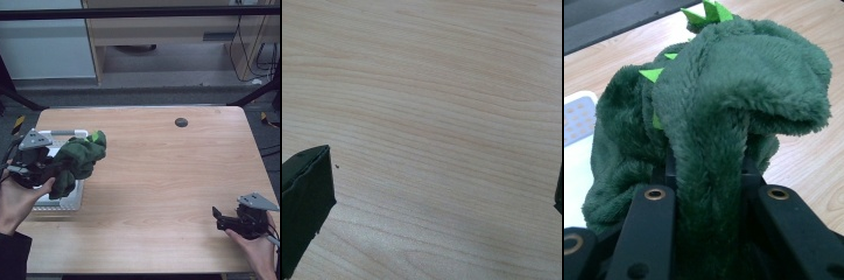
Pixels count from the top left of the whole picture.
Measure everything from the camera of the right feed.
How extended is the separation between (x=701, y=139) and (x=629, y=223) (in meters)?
0.030

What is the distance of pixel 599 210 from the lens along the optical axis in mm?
106

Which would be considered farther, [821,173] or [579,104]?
[821,173]

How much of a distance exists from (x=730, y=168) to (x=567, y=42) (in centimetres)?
157.5

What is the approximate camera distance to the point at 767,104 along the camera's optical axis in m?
0.070

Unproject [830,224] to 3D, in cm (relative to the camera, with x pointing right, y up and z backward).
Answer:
(15.1, -10.2, -32.1)

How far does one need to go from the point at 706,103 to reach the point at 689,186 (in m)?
0.024

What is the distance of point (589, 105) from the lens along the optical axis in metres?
0.319

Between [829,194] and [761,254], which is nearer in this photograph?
[761,254]

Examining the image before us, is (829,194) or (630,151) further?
(829,194)

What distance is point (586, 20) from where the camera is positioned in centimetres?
143.8

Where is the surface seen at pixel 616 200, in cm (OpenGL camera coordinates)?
(-3.8, -2.6, -10.5)

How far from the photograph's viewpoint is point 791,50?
0.077 m

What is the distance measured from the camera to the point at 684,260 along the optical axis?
0.078 metres

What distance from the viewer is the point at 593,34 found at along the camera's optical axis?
1.373 meters

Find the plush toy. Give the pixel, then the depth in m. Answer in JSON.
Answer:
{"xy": [709, 127], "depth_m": 0.071}

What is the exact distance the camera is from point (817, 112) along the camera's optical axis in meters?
0.075

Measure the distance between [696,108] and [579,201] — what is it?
296 mm
